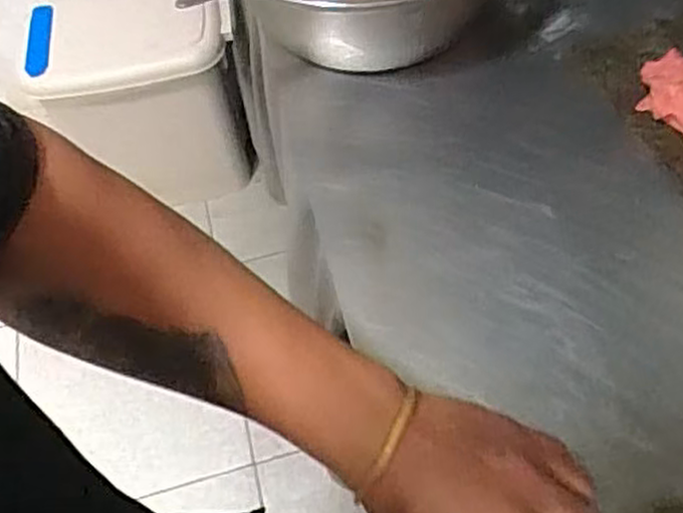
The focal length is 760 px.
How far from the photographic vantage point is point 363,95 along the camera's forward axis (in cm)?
65.4

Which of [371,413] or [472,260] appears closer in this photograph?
[371,413]

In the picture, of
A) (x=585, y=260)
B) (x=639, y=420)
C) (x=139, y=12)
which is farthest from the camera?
(x=139, y=12)

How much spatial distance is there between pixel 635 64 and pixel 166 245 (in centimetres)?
46.4

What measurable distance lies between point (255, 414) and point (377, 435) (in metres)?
0.064

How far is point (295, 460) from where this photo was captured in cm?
126.2

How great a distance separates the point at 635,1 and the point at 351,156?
0.311m

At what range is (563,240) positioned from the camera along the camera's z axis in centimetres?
56.5

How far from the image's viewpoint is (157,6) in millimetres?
1295

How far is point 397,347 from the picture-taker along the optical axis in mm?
532

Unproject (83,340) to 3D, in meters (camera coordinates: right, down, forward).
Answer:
(-0.126, 0.040, 0.381)

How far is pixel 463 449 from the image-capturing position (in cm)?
39.3

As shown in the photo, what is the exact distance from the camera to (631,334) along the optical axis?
1.705 feet

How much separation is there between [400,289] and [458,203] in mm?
89

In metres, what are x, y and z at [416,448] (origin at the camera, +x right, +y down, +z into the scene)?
(0.038, 0.095, 0.391)

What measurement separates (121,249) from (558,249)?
33.1cm

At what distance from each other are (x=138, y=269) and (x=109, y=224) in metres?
0.026

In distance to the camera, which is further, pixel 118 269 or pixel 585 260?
pixel 585 260

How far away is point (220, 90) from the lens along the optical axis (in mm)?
1308

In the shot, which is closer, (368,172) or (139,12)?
(368,172)

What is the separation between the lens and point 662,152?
0.593 metres

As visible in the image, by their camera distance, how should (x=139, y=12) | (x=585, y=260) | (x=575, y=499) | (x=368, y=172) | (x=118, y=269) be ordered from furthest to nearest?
(x=139, y=12) > (x=368, y=172) > (x=585, y=260) > (x=575, y=499) > (x=118, y=269)

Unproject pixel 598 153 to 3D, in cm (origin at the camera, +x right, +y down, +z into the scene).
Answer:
(20.7, -8.4, 60.1)
